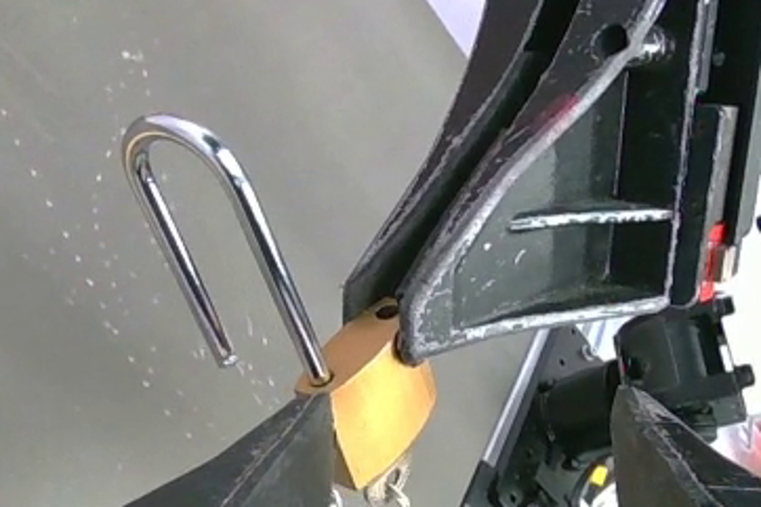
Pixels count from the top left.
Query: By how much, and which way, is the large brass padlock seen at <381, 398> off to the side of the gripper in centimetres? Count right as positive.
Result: -1.7
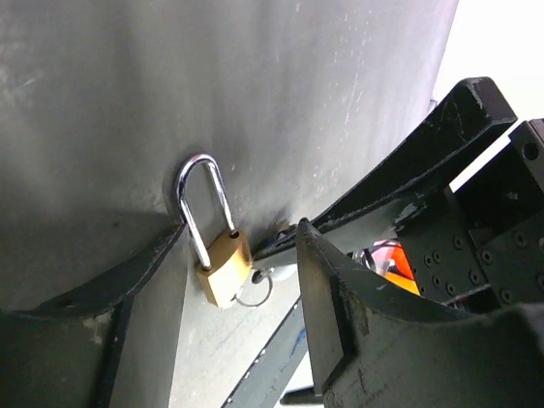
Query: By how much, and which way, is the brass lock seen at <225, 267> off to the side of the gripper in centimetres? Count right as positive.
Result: -0.7
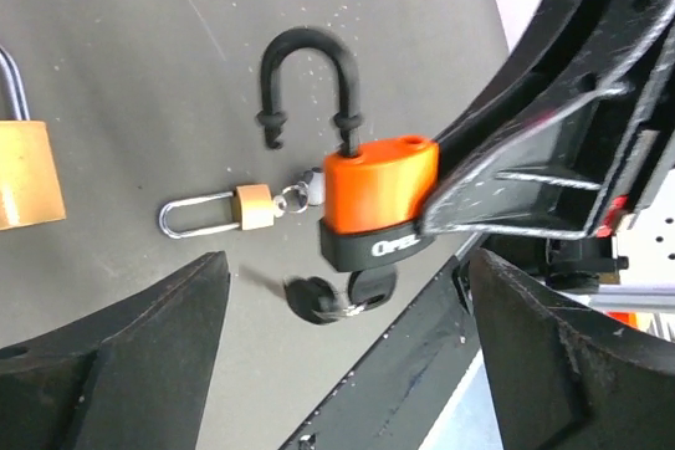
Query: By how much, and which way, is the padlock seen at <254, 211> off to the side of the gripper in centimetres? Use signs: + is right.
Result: -6.3
